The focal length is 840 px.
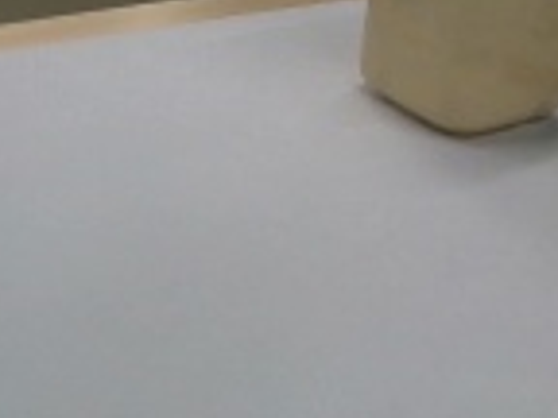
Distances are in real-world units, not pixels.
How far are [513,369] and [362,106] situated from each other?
0.186 metres

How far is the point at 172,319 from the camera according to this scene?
10.15 inches

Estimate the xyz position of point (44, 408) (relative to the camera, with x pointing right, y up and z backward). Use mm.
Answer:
(-63, -54, -220)

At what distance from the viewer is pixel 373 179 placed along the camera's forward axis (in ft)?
1.143

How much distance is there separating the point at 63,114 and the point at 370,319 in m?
0.180

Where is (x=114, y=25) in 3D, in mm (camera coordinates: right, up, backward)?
(-107, 118, -535)

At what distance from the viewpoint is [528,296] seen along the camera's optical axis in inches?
11.40

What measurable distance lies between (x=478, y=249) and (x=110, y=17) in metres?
0.329

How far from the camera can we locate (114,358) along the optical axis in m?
0.240

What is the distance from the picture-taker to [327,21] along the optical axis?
51.8cm

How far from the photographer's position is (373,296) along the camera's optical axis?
280 millimetres

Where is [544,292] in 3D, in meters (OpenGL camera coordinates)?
(0.089, -0.028, -0.292)

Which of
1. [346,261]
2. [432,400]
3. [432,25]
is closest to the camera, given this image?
[432,400]

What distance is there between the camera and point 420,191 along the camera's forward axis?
34.4 centimetres

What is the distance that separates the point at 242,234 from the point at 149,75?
150mm

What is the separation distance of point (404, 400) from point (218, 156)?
0.492ft

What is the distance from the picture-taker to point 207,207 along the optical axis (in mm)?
317

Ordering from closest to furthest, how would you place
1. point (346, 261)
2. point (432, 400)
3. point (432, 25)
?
point (432, 400)
point (346, 261)
point (432, 25)

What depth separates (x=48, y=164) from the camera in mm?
332

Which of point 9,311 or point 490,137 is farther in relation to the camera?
point 490,137

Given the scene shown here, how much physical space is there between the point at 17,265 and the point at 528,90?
0.240 meters

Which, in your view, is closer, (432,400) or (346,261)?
(432,400)
